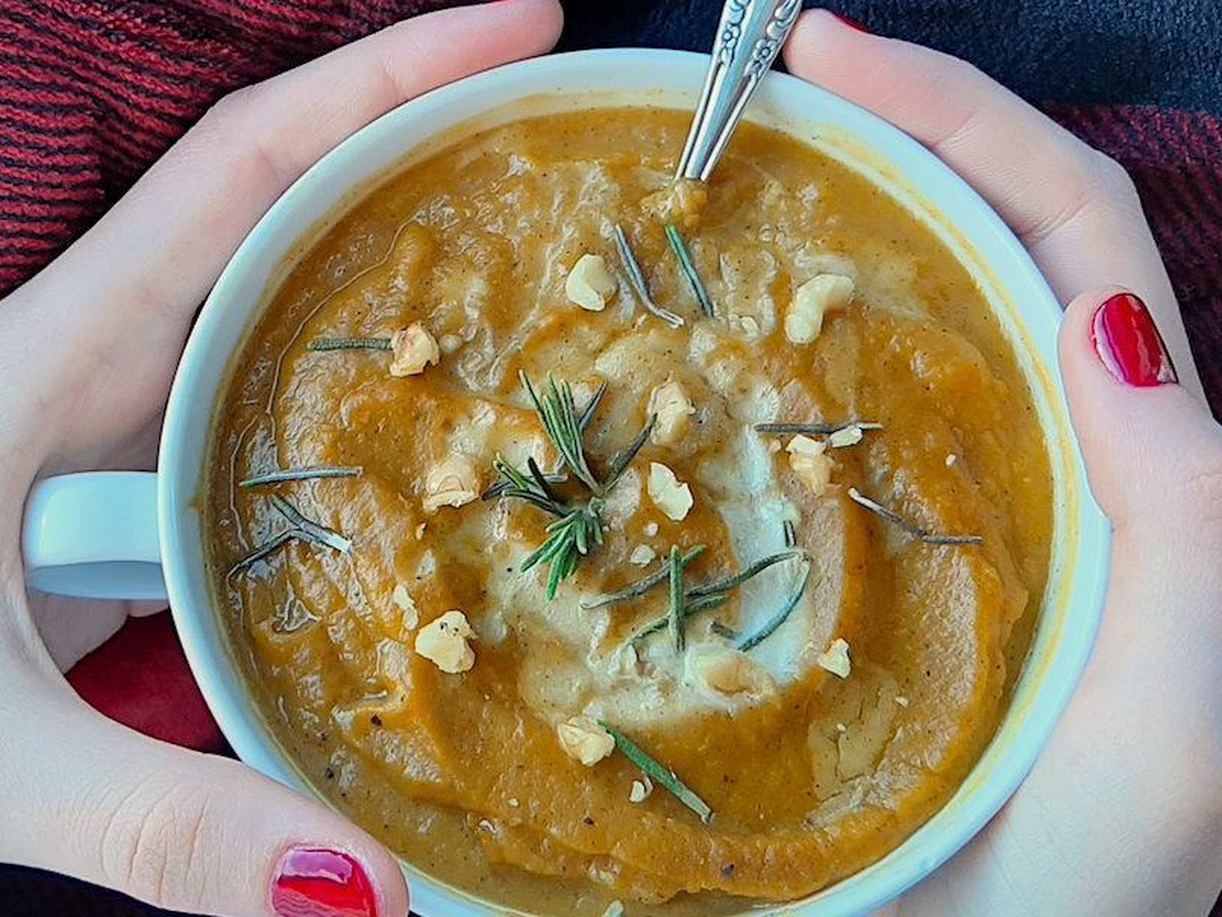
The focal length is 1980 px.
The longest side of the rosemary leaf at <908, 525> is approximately 0.02 m.
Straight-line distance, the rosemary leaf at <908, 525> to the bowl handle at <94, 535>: 0.11 m.
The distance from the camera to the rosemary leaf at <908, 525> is 0.26 m.
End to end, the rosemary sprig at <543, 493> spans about 0.03 m.
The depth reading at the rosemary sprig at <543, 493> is 0.26 m.
